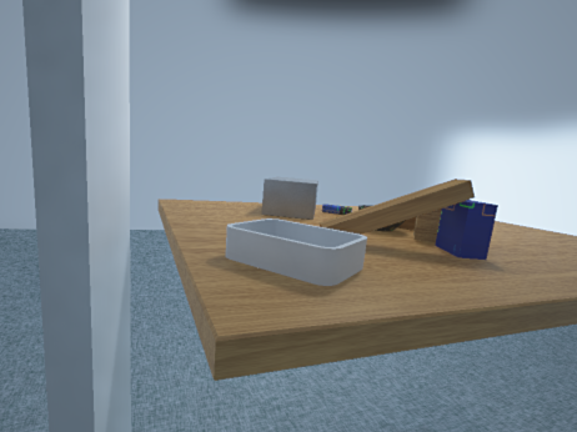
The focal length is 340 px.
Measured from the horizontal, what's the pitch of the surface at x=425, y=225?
around 90 degrees
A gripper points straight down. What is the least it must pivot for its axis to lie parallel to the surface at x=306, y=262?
around 0 degrees
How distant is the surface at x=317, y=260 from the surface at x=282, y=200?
around 15.6 in
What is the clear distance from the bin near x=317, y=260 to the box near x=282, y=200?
around 10.0 in
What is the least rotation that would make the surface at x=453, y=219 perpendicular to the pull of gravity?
around 90 degrees
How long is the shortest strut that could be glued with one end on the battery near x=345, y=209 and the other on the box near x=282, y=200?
around 0.6 in
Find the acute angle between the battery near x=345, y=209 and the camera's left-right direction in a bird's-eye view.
around 18 degrees
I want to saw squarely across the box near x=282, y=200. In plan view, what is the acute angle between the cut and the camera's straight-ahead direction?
around 84 degrees
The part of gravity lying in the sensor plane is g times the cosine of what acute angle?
around 8 degrees
